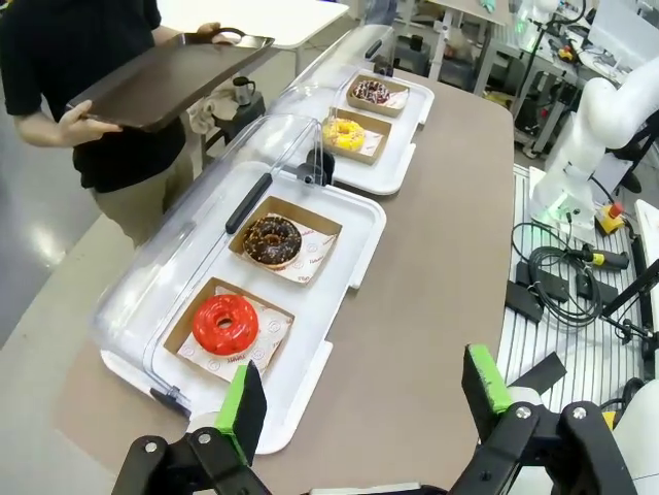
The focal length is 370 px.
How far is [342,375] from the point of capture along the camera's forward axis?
1.645ft

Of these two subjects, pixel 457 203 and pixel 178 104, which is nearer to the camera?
pixel 178 104

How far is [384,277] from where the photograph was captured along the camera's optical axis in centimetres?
59.9

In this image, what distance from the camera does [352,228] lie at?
2.106 ft

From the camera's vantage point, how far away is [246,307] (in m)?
0.51

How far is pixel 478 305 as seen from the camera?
58.5cm

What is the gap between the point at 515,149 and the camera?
7.933 feet

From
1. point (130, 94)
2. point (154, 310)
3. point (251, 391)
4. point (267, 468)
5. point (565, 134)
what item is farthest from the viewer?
point (565, 134)

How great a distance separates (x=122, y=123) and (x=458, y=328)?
0.63 m

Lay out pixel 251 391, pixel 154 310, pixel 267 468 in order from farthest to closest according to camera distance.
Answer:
pixel 267 468, pixel 154 310, pixel 251 391

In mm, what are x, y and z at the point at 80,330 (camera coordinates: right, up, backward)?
(-1085, -343, -1363)

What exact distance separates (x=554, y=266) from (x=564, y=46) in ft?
7.21

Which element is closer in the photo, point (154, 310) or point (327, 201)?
point (154, 310)

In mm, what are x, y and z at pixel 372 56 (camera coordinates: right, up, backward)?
(88, 388, -666)

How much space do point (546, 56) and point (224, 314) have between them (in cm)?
238.6

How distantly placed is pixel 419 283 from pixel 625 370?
626mm

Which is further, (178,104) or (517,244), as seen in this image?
(517,244)

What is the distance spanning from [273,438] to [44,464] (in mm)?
1386

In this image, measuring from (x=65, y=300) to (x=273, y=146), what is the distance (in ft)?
5.03

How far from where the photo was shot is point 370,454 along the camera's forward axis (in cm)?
44.1

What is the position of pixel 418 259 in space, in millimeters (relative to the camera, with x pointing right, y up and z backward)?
(155, -12, -627)

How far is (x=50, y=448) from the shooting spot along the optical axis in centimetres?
105.8

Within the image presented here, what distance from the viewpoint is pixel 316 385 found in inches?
19.28
